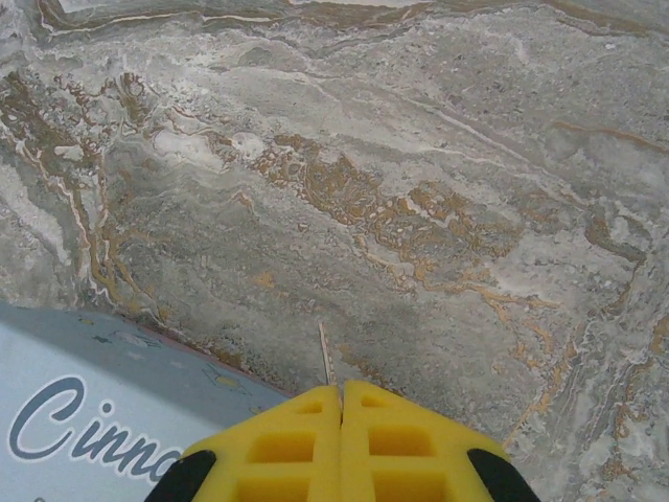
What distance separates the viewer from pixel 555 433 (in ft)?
0.515

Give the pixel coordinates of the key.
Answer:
[326, 360]

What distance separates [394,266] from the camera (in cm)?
17.6

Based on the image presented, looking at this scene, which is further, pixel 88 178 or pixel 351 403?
pixel 88 178

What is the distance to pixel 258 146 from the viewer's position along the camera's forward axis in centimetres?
19.4

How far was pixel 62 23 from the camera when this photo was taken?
0.221 m

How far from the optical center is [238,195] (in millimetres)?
190

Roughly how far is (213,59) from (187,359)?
0.148 m

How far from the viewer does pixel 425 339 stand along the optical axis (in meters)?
0.169

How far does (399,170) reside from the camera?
0.184 m

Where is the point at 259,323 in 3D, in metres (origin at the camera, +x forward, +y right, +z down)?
(0.178, -0.033, 0.032)

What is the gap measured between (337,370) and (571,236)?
0.113 m

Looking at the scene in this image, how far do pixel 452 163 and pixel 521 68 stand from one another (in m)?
0.057

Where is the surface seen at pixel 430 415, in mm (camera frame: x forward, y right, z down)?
(75, 17, 31)

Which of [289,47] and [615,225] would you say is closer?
[615,225]

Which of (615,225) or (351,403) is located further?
(615,225)

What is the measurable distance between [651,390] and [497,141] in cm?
11.7

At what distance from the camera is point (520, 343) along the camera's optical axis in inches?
6.49
